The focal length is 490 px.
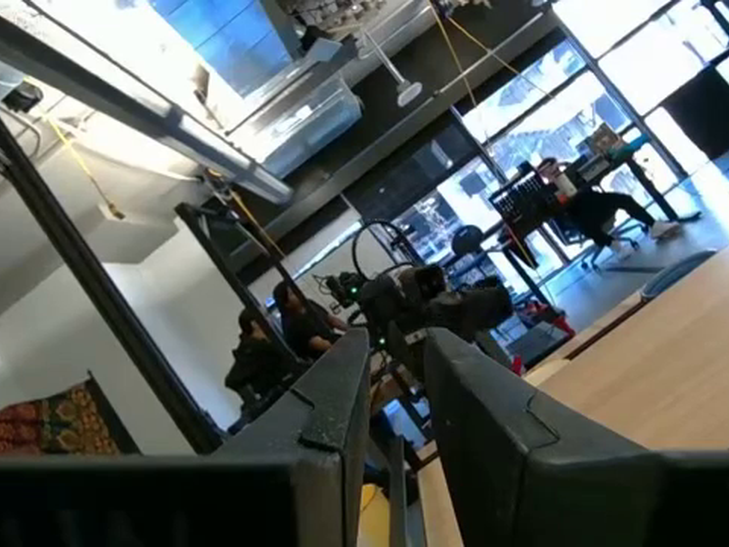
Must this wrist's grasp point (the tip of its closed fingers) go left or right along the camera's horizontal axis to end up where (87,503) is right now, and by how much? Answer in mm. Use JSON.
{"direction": "left", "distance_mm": 29}

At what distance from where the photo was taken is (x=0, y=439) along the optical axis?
6.607ft

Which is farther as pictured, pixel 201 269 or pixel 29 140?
pixel 201 269

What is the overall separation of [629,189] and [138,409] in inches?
145.73

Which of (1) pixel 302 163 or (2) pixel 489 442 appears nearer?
(2) pixel 489 442

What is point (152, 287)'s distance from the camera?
3.77 metres

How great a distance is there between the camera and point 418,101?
3.85 meters

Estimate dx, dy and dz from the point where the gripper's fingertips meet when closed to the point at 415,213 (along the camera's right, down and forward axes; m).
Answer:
(0.391, -0.492, 3.796)

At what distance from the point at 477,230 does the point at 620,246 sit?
3.340 ft

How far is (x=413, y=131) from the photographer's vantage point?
12.754ft

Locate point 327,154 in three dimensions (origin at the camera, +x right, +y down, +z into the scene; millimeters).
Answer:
(-295, -944, 3919)

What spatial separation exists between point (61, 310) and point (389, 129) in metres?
2.68

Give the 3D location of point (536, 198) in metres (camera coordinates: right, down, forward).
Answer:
(1.253, -0.547, 3.590)

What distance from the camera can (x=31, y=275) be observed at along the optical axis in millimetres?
3268

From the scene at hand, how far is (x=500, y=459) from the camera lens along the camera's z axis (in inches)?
2.70

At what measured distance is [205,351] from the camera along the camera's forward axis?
363.5cm

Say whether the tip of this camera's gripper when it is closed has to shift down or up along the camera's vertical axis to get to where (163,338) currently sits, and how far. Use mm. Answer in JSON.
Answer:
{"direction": "down", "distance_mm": 466}

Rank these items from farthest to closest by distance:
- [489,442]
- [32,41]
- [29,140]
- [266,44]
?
[266,44]
[29,140]
[32,41]
[489,442]

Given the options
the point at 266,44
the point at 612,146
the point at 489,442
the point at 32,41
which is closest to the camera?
the point at 489,442

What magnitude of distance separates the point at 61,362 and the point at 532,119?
380.1 centimetres

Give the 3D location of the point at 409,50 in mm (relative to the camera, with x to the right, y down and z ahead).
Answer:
(350, -1737, 3849)

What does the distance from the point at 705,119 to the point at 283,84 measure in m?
3.08

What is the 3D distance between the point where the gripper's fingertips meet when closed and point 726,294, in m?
0.30

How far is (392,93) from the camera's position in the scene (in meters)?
3.85

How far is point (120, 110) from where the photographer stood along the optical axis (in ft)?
7.04

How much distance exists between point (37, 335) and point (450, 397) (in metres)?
3.90
